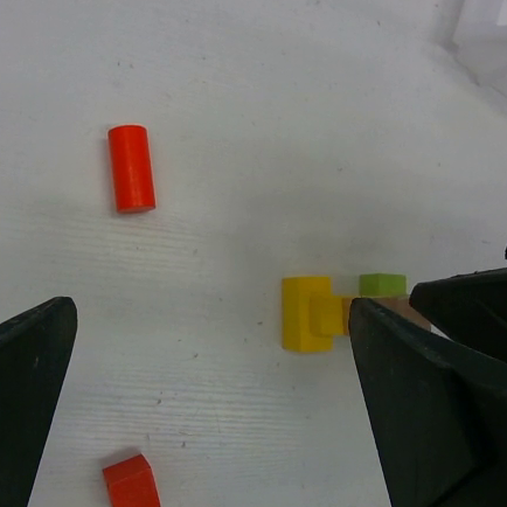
> Where should a text box go to avoid covering the red cylinder at [127, 139], left or right?
right
> Which way does the small red cube at [130, 484] travel if it's shoved inward, toward the photo's middle, right or left?
right
> Is less or more of the red cylinder at [127, 139] found on the photo's right half than on its left half?
less
